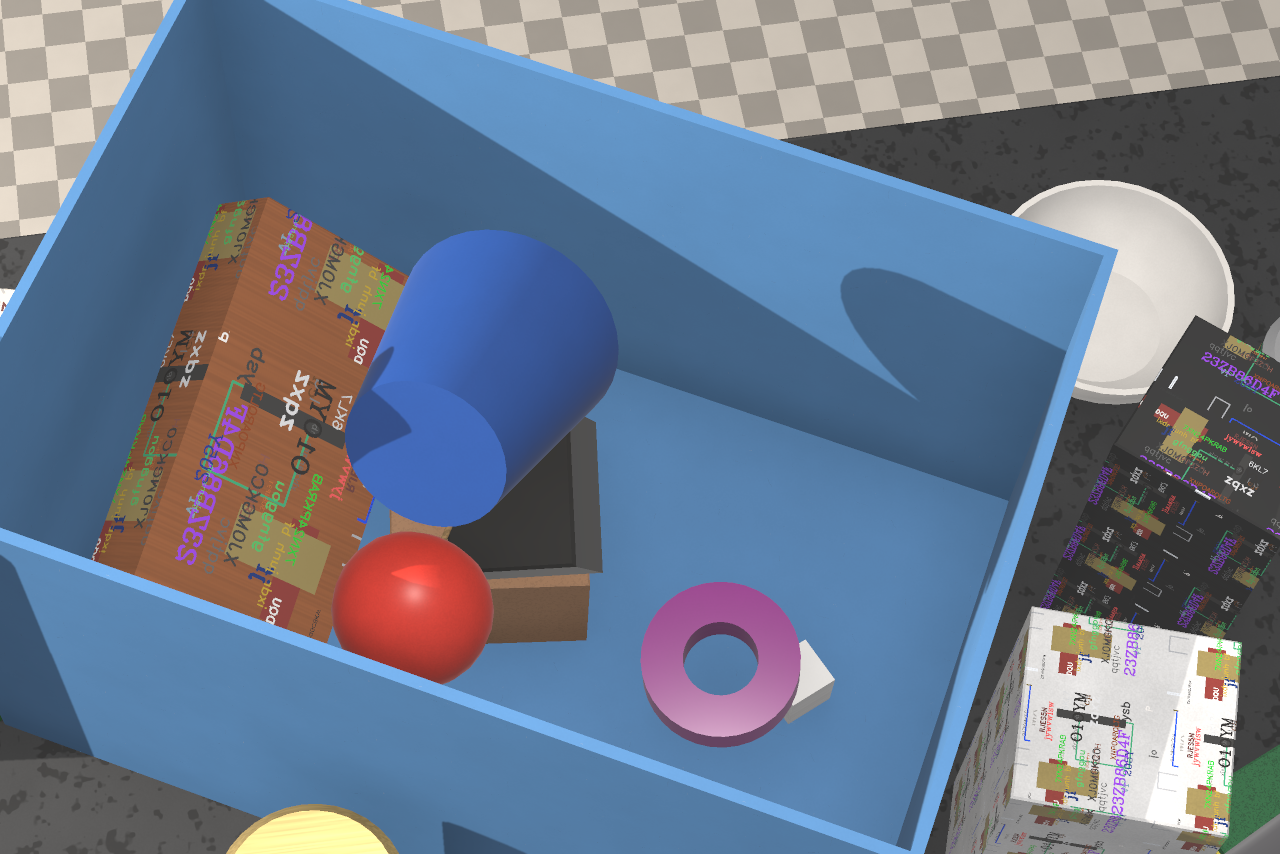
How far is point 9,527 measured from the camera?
1041mm

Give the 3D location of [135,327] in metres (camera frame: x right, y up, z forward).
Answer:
(-0.212, 0.042, 1.110)

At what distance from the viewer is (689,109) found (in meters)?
2.198

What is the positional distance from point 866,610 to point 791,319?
0.139 meters

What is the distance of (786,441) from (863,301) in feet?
0.426

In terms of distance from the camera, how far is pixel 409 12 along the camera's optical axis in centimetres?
223.1

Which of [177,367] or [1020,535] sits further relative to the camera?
[177,367]

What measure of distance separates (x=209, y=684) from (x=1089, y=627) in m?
0.327

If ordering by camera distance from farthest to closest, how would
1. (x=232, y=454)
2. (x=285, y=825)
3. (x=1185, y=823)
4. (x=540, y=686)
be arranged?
1. (x=540, y=686)
2. (x=232, y=454)
3. (x=285, y=825)
4. (x=1185, y=823)

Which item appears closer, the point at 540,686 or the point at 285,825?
the point at 285,825

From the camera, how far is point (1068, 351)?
41.01 inches

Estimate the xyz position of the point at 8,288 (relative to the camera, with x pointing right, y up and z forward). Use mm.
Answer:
(-294, 64, 1227)

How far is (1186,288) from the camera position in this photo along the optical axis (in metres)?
1.235

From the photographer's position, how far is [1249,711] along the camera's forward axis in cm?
115.6

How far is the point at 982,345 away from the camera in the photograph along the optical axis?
3.570ft

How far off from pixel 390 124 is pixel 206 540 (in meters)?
0.191

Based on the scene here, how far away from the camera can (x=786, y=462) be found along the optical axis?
1199mm
